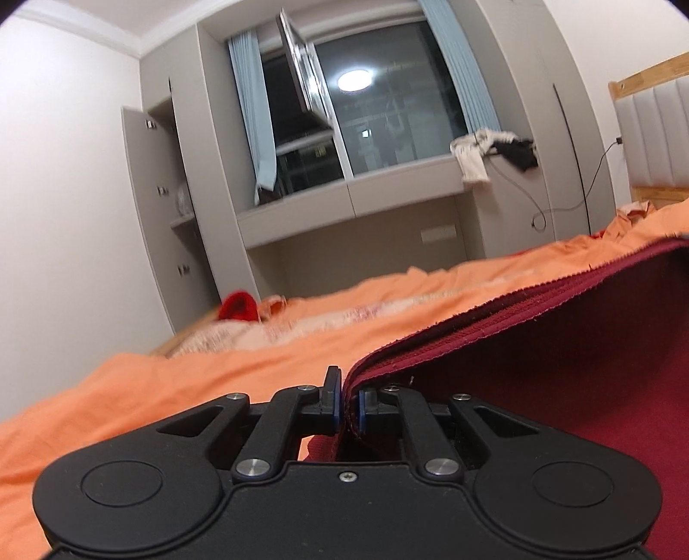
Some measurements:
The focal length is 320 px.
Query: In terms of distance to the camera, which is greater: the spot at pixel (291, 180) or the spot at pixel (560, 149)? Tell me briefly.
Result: the spot at pixel (291, 180)
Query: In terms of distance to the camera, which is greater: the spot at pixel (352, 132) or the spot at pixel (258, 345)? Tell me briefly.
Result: the spot at pixel (352, 132)
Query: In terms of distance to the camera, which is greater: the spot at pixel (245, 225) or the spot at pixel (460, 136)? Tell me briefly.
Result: the spot at pixel (460, 136)
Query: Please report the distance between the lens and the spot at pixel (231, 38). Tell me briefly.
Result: 1.9 m or so.
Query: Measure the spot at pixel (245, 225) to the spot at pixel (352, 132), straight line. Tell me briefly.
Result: ~1.2 m
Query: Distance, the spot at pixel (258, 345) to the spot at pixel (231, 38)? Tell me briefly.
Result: approx 2.6 m
